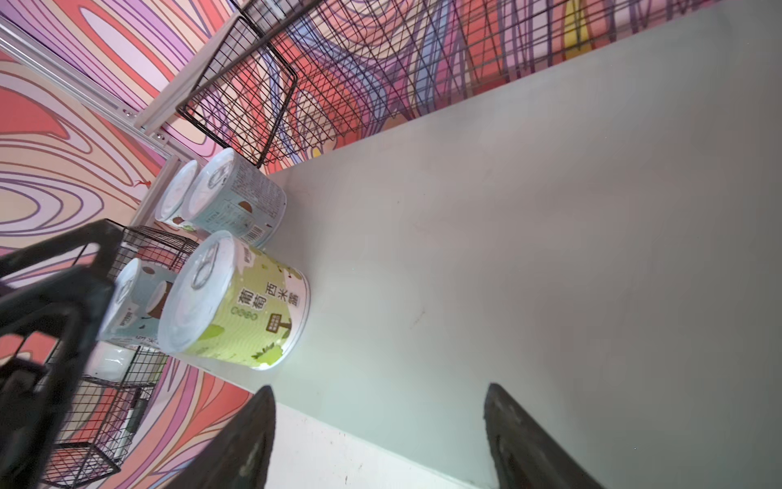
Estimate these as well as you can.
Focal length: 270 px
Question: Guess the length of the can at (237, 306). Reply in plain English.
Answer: In the real world, the longest dimension of the can at (237, 306) is about 9.3 cm.

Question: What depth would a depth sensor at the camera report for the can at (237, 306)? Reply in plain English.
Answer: Measured from the camera, the can at (237, 306) is 15.7 cm away.

